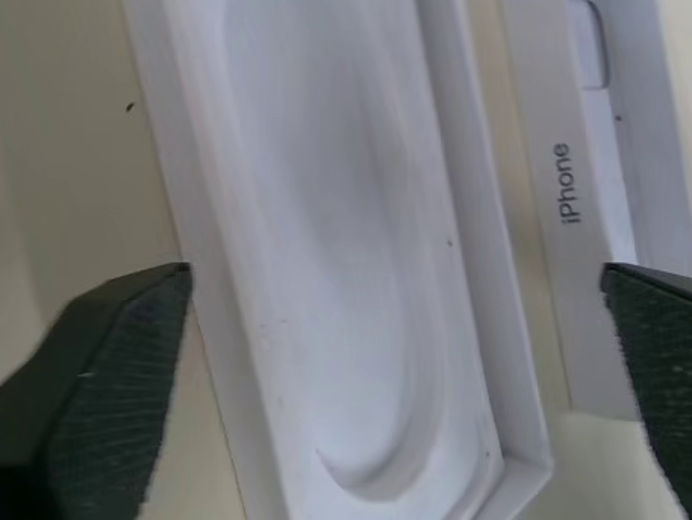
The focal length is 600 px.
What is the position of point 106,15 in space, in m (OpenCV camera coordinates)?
(-0.048, -0.049, 0.118)

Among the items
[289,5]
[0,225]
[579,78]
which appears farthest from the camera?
[579,78]

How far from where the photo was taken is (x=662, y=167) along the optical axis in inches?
12.73

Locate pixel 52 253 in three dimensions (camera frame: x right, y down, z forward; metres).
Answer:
(-0.054, -0.001, 0.110)

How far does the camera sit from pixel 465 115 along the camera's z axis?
19.4 centimetres

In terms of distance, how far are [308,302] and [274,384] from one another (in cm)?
3.0

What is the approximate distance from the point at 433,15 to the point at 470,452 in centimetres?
13.9

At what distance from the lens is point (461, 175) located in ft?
0.651

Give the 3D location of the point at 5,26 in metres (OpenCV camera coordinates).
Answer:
(-0.062, -0.042, 0.105)

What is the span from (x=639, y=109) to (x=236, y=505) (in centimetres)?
30.2

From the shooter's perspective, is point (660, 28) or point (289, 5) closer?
point (289, 5)

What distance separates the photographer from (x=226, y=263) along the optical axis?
0.377 ft

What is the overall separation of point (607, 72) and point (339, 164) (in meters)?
0.237

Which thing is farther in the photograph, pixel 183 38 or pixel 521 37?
pixel 521 37

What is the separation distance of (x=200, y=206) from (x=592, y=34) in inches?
11.15

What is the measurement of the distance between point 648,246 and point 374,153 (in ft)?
0.746

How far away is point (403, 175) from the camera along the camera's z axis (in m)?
0.177

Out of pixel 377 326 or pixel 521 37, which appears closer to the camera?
pixel 377 326

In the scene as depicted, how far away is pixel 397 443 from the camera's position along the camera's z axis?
166mm

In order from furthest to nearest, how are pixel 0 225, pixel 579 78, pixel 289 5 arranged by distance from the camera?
1. pixel 579 78
2. pixel 289 5
3. pixel 0 225

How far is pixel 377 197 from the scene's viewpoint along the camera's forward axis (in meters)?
0.170

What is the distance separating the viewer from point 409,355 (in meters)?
0.175

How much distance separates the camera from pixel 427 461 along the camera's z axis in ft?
0.556
